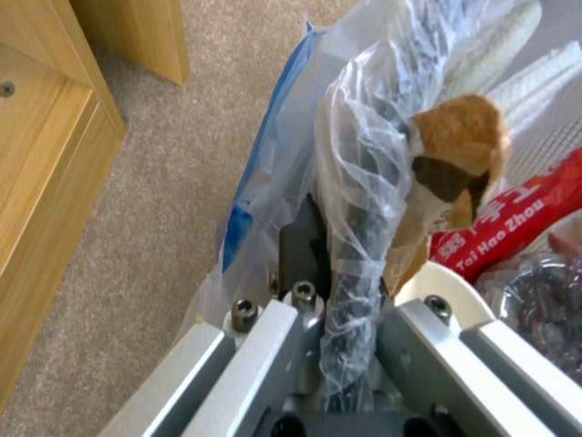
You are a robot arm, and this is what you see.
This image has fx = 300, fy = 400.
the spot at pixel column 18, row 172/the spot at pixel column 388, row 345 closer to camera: spot at pixel column 388, row 345
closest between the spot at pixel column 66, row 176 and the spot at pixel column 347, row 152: spot at pixel column 347, row 152
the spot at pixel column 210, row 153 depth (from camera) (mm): 428
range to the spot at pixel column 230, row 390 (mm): 70
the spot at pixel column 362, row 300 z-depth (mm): 99
